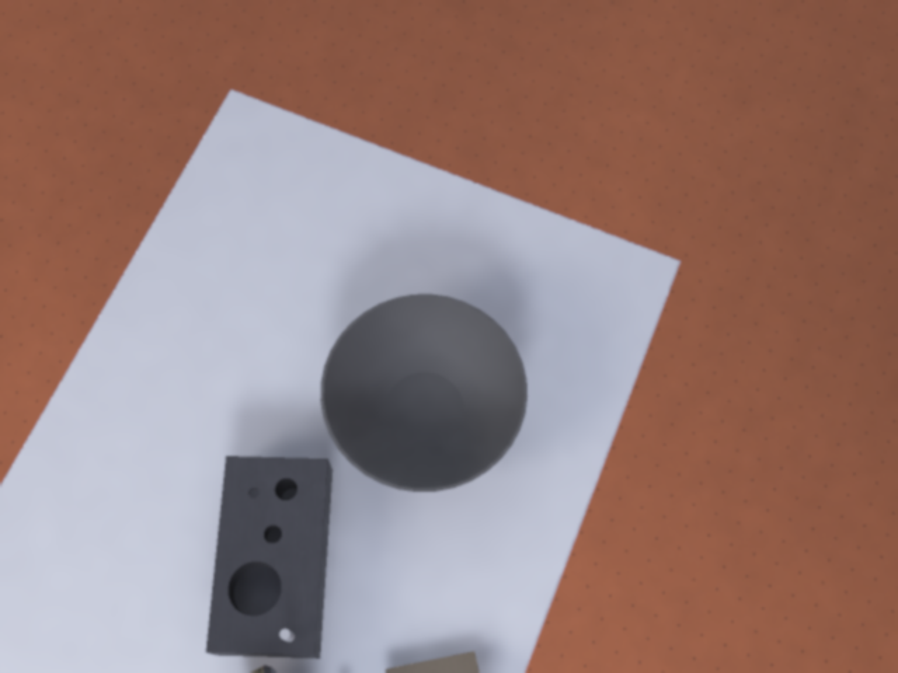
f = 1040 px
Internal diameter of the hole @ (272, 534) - 1.6cm
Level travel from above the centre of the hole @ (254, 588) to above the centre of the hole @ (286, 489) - 8.7cm
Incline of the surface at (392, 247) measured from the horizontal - 0 deg
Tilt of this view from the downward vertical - 20 deg
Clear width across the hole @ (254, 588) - 4.5cm
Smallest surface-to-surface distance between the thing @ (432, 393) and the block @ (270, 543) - 1.6cm
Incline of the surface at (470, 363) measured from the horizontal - 43 deg
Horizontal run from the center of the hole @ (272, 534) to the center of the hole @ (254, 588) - 4.7cm
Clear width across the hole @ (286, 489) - 2.0cm
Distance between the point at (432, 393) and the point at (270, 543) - 20.6cm
